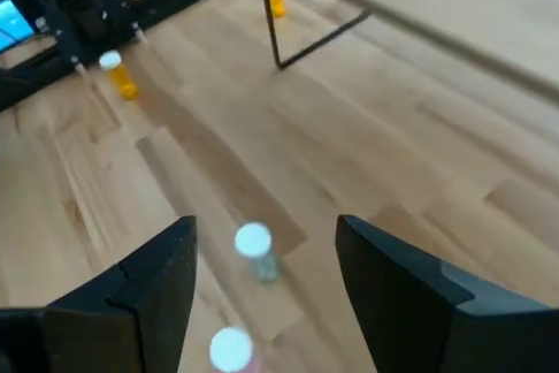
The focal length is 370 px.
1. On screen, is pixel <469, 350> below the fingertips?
Yes
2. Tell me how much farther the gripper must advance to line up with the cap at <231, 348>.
8.1 cm
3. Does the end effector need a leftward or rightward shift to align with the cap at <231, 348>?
Left
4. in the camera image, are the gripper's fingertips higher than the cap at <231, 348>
Yes
